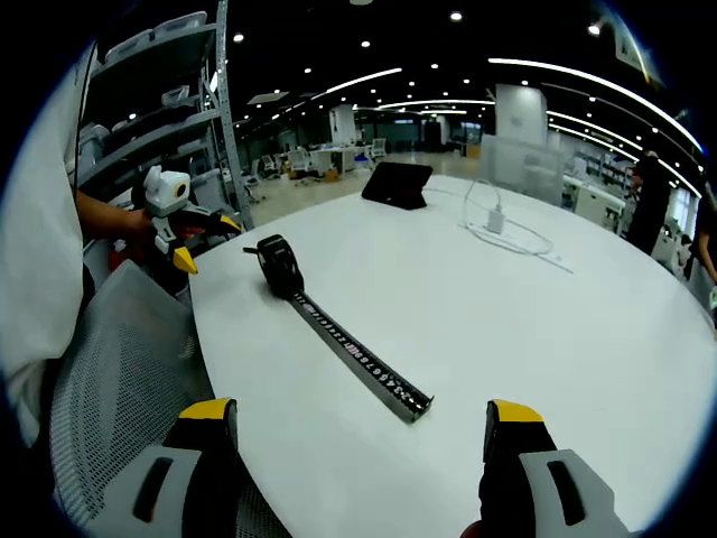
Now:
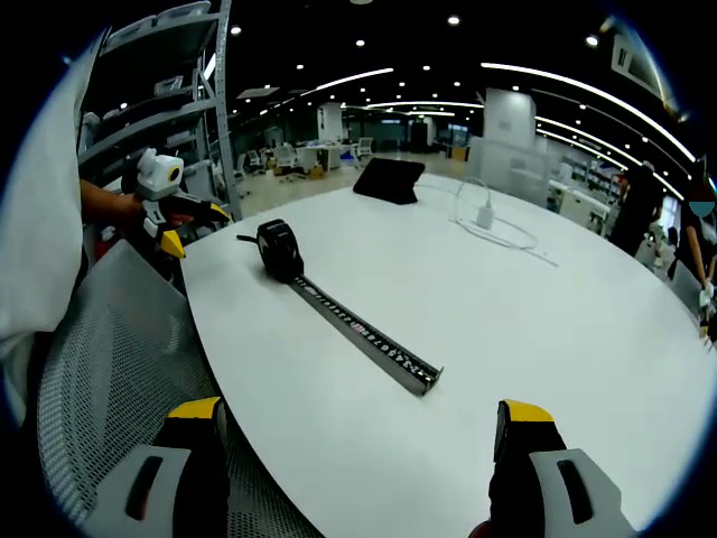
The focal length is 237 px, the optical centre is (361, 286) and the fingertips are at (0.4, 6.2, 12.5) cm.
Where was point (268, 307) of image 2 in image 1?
[268, 323]
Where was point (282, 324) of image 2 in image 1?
[280, 342]
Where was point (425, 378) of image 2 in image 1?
[415, 405]
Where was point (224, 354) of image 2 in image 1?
[226, 372]
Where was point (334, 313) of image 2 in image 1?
[330, 332]
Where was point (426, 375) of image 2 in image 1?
[416, 402]
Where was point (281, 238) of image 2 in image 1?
[278, 255]
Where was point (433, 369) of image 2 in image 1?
[424, 396]
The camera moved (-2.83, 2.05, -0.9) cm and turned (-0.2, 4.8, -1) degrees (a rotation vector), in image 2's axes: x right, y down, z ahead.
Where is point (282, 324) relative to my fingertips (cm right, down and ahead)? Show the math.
Match in image 1: (280, 342)
Lens distortion: too large to triangulate
Depth by eye ≈ 27.2 cm
Right of the camera ≈ -9.4 cm
Down from the camera ≈ 4.6 cm
From the fingertips = (right, down, depth) - fingertips = (-9.4, 4.6, 27.2) - (0.4, 6.2, 12.5) = (-9.8, -1.6, 14.7) cm
Would closing now pinch that exact spot? no
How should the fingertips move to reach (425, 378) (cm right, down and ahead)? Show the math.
Match in image 1: (415, 405)
Lens distortion: significant, but it mostly cancels in the depth
Without the rotation = (415, 405) rotated by (0.2, -4.8, 1) degrees = (392, 403)
Shift in x = 392 - 425 = -33 px
Pixels from centre = 392 - 361 = 31 px
Depth = (focal length * move right - pixels from centre * move ahead) / shift = (237 * (-2.83) - 31 * (-0.9)) / (-33) = (-670.71 - (-27.9)) / (-33) = -642.81 / (-33) = 19.5 cm
Right of the camera ≈ 5.7 cm
Down from the camera ≈ 8.2 cm
From the fingertips = (right, down, depth) - fingertips = (5.7, 8.2, 19.5) - (0.4, 6.2, 12.5) = (5.3, 2.0, 7.0) cm
Would closing now pinch that exact spot? no
